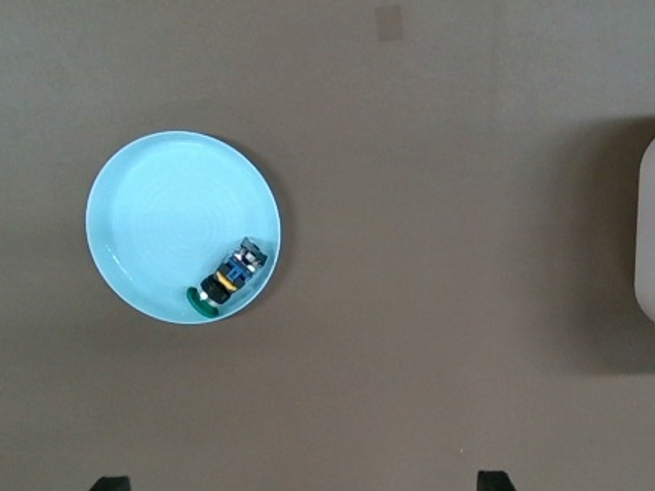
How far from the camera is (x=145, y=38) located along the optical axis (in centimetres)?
54.2

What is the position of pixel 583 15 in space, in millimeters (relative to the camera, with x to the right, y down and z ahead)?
(229, -205, 517)

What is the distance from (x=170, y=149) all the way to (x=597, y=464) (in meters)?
0.544

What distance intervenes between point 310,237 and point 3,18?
34.6 centimetres

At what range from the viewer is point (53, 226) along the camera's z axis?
58.2 cm

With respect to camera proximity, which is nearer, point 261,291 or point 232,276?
point 232,276

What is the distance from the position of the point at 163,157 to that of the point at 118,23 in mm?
126

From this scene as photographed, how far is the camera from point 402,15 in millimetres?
526

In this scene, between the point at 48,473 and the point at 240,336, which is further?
the point at 48,473

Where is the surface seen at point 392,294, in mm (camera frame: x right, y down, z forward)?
(64, 49, 578)

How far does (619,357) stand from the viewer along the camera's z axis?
578mm

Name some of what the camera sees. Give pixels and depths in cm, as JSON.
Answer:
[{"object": "light blue plate", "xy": [146, 217], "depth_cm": 57.4}]

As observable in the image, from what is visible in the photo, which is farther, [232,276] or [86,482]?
[86,482]

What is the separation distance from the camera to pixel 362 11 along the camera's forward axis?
52.7 centimetres

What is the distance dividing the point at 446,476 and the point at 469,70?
1.365ft

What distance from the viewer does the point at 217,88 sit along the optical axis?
547 millimetres

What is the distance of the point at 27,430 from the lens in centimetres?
62.9

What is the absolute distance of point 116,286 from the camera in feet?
1.895
